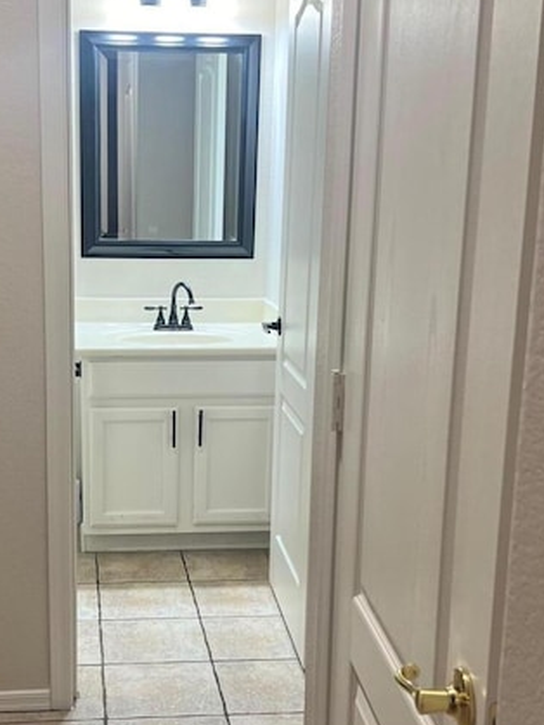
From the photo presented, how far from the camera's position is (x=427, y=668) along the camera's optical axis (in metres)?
1.28

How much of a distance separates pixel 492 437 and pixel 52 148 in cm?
191

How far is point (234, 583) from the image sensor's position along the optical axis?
3978 millimetres

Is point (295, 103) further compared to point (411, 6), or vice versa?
point (295, 103)

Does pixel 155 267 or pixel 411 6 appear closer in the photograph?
pixel 411 6

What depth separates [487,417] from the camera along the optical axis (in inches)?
43.0

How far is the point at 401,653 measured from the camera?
1403 mm

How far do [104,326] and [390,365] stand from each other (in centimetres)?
308

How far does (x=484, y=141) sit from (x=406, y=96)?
0.31m

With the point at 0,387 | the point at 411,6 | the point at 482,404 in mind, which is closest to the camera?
the point at 482,404

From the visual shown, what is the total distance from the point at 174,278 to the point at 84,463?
925 mm

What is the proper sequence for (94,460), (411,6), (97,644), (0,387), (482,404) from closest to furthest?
(482,404) → (411,6) → (0,387) → (97,644) → (94,460)

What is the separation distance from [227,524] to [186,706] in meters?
1.22

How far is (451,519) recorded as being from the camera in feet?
3.96

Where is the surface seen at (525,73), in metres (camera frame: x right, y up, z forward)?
(0.22, 0.25, 1.01)

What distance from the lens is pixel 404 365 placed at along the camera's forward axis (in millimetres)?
1399

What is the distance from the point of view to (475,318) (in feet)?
3.73

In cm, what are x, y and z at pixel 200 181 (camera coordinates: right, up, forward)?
(-29, 73, 447)

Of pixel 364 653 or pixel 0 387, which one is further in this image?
pixel 0 387

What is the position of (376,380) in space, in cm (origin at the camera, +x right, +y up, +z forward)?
(14, -3, 154)

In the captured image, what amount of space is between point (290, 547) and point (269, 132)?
178 centimetres

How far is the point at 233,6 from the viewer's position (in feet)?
14.3

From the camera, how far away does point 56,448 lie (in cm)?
285
